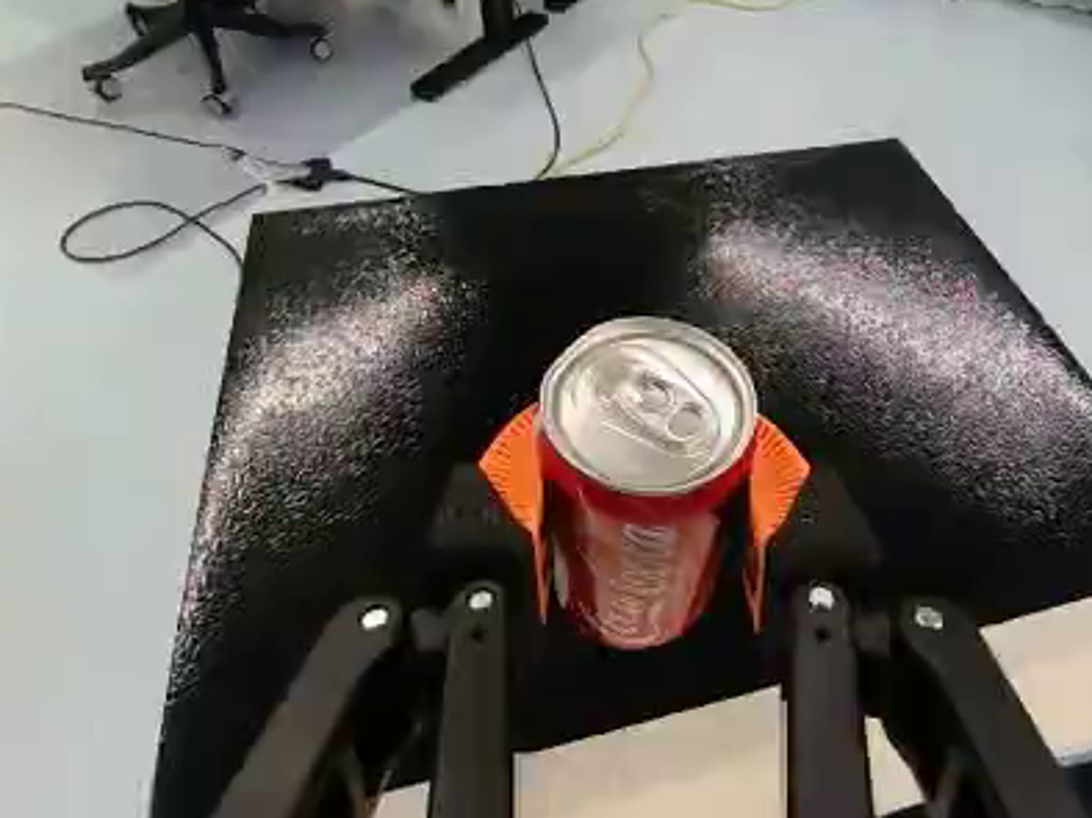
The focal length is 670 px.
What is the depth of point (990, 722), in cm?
10.3
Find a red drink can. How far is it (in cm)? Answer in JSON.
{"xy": [649, 400], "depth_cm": 17.1}
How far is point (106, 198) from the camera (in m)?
1.580
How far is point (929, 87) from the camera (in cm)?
215.3
